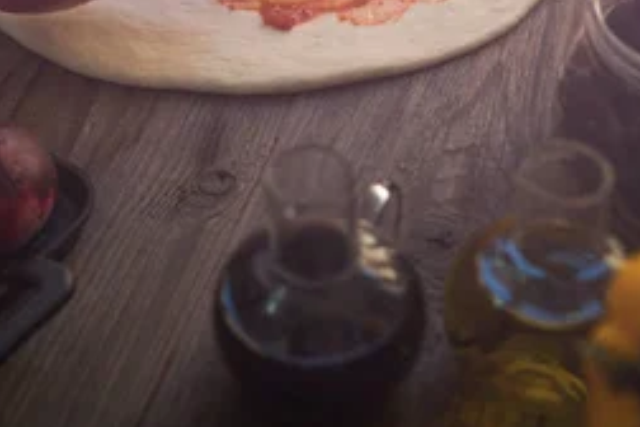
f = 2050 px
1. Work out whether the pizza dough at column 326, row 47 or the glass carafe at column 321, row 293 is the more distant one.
The pizza dough
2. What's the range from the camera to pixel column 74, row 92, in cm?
103.8 cm
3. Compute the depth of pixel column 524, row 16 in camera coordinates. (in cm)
105.6 cm
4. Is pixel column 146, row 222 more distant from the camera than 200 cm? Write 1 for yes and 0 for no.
0
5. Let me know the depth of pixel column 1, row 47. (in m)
1.076 m
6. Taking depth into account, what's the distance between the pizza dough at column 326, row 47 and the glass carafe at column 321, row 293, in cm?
24.3 cm
